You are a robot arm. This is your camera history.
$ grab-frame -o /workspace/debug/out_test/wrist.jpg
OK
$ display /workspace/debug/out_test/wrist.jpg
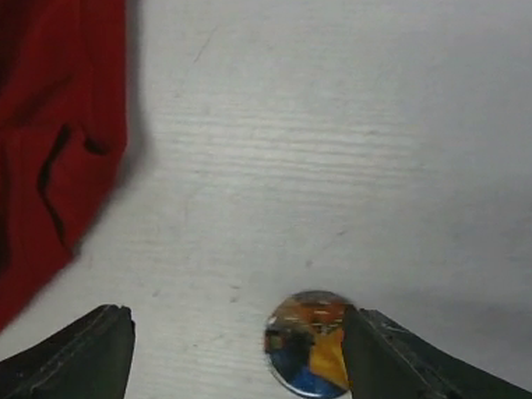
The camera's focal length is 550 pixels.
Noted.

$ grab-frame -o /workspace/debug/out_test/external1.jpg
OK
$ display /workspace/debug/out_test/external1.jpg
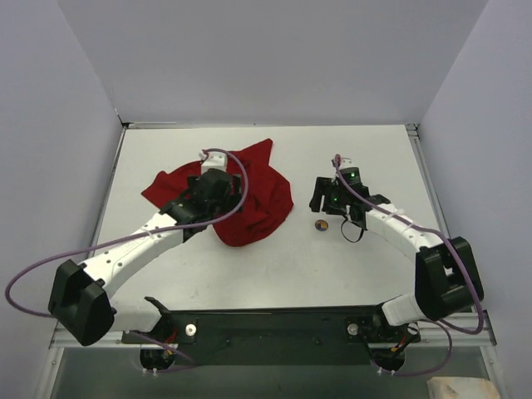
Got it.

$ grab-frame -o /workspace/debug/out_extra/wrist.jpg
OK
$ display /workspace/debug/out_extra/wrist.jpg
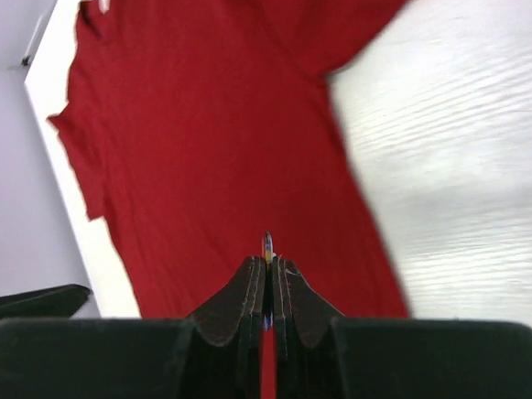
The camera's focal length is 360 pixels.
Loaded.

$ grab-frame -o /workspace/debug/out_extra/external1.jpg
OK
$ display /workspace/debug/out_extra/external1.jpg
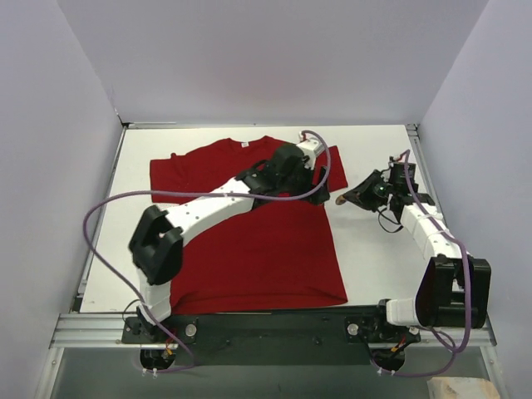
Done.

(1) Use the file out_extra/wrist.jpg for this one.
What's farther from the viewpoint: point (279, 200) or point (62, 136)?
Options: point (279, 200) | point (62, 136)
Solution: point (62, 136)
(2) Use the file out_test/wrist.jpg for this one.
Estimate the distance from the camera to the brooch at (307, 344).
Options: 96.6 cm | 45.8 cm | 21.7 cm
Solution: 21.7 cm
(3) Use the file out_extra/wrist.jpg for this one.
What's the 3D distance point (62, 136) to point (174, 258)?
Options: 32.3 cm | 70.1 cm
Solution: 32.3 cm
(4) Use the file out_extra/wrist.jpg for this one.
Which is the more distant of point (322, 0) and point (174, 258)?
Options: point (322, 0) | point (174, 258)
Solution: point (174, 258)
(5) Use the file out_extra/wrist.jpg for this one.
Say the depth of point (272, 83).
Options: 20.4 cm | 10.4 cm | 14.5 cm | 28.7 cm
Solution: 28.7 cm
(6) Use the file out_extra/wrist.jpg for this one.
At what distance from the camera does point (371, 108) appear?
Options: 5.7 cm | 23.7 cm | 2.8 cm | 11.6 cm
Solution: 23.7 cm
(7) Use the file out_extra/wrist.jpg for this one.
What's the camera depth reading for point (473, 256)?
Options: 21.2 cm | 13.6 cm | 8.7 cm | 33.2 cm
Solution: 21.2 cm
